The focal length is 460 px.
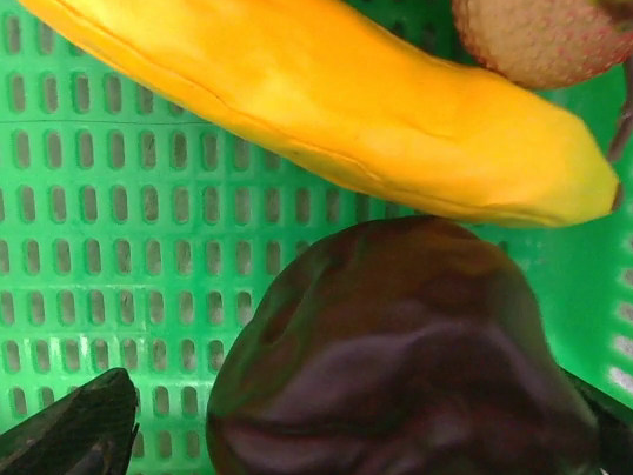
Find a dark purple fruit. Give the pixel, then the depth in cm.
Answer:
(404,365), 6.9 cm

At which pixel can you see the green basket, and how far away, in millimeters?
(60, 247), 129 millimeters

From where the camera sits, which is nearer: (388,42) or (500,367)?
(500,367)

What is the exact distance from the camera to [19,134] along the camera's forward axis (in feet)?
0.399

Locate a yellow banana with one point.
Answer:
(297,94)

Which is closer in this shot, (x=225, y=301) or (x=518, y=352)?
(x=518, y=352)

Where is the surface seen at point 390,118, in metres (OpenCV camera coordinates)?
(0.014, -0.024, 0.090)

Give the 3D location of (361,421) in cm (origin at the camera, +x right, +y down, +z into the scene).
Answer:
(0.7, 2.7, 6.8)

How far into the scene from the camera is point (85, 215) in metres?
0.127

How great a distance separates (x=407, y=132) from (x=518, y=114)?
0.079 feet

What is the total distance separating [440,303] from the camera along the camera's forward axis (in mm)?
73

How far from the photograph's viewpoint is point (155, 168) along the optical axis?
0.408 ft

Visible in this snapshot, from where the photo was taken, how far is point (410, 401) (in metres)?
0.068

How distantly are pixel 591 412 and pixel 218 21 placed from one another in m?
0.093

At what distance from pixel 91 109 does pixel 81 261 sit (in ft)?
0.137

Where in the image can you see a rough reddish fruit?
(531,0)

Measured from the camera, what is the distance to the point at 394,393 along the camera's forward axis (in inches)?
2.70

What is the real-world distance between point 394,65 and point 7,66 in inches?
3.91

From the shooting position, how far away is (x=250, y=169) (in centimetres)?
12.6

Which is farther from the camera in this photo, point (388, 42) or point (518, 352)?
point (388, 42)

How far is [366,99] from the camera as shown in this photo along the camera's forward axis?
0.294 ft
